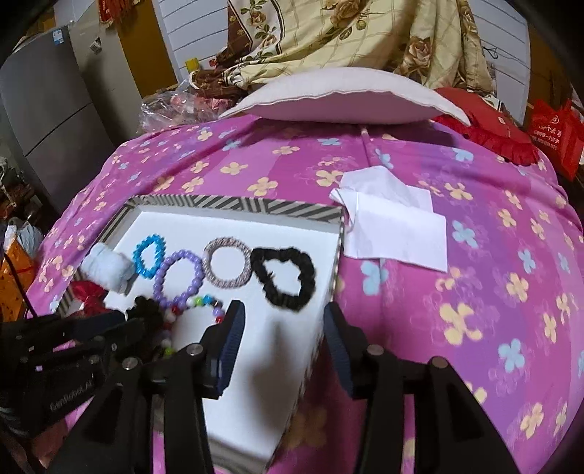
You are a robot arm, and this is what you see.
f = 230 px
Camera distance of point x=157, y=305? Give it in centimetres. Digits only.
19.5
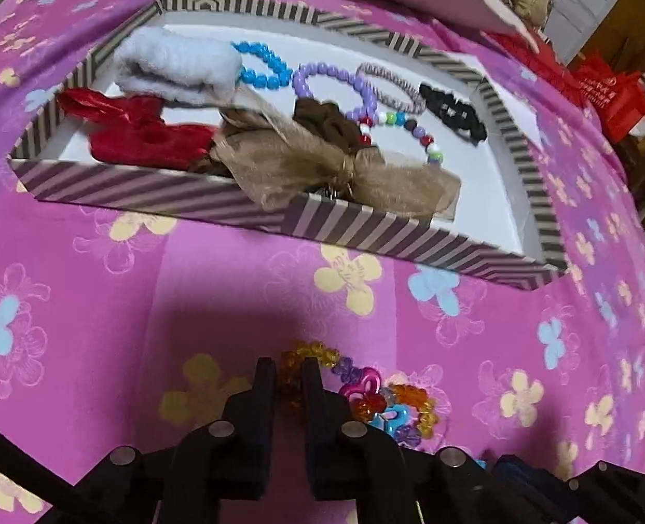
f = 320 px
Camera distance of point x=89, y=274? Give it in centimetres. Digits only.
12.2
